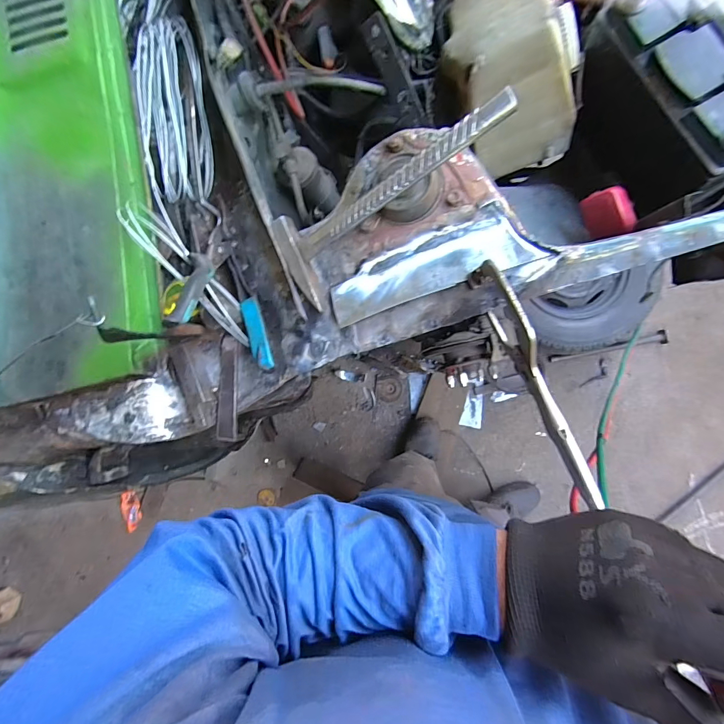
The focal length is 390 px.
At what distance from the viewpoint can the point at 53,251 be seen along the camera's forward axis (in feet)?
1.35

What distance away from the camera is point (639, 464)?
4.447 feet

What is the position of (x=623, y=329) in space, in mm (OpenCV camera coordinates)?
(822, -103, 1223)

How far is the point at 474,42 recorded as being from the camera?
0.51 meters

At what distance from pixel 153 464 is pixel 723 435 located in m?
1.72

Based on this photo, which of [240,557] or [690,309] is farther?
[690,309]

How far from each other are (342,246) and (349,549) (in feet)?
1.07

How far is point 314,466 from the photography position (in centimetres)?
144.3

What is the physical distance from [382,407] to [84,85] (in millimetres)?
1188

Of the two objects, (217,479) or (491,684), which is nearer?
(491,684)

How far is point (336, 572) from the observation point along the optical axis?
0.861 ft

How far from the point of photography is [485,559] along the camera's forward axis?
25.0 cm

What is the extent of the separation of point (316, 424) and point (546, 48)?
1233 millimetres

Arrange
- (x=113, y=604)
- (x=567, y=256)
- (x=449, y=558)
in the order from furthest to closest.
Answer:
(x=567, y=256), (x=449, y=558), (x=113, y=604)

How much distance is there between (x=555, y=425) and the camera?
1.212ft

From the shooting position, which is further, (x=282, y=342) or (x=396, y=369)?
(x=396, y=369)

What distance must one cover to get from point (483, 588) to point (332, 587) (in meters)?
0.10

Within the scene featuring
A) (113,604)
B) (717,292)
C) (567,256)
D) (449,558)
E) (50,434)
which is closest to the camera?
(113,604)

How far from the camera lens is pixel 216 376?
0.55m

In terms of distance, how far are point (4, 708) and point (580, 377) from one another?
1.51 metres

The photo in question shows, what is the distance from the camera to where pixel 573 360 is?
4.462 feet

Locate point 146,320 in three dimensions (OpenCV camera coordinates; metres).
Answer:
(-0.238, -0.046, 0.428)

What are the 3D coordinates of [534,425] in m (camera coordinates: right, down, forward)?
(0.615, 0.228, 1.385)
